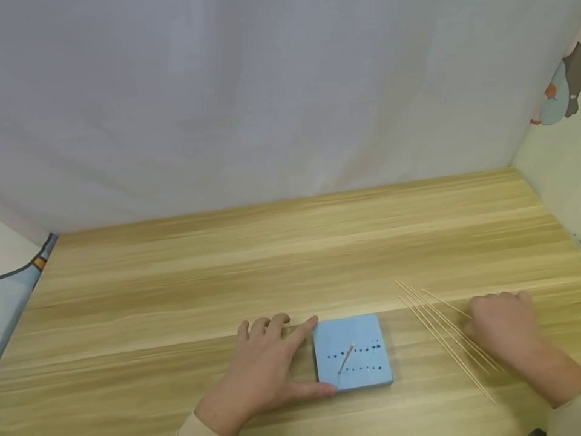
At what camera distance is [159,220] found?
0.692 metres

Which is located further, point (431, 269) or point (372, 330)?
point (431, 269)

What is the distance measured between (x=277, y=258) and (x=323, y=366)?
0.233 meters

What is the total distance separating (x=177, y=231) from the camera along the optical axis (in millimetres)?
671

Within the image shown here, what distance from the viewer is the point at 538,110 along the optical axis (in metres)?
0.533

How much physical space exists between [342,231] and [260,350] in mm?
296

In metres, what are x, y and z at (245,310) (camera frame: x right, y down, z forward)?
(-0.077, 0.176, 0.543)

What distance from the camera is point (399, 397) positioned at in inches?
16.16

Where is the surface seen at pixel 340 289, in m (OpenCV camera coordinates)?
(0.087, 0.138, 0.531)

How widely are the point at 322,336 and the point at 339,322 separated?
0.115 ft

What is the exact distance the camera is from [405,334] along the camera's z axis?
0.461 metres

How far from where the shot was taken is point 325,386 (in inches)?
15.27

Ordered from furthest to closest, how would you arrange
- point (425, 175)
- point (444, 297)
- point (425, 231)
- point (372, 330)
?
point (425, 175) > point (425, 231) > point (444, 297) > point (372, 330)

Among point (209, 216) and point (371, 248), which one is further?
point (209, 216)

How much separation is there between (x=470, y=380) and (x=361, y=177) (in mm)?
427

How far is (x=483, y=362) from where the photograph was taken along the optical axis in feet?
1.366

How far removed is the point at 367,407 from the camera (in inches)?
16.21

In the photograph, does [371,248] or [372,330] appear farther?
[371,248]

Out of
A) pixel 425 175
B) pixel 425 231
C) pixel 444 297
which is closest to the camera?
pixel 444 297

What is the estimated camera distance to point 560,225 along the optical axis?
51.1 centimetres

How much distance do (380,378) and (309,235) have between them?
30.5 cm

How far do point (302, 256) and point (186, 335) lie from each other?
24.0 centimetres

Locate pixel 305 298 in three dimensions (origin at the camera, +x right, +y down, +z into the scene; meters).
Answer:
(0.026, 0.154, 0.534)
